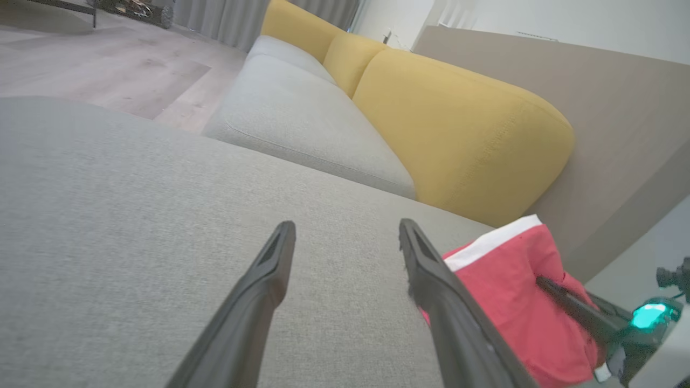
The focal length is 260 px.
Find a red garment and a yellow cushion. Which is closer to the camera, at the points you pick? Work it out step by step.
Red garment: at (499, 263), depth ≈ 26.6 cm
Yellow cushion: at (477, 136), depth ≈ 65.9 cm
Depths: 26.6 < 65.9
Answer: red garment
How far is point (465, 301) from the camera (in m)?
0.067
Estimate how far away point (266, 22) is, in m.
2.410
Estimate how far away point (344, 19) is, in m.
3.183
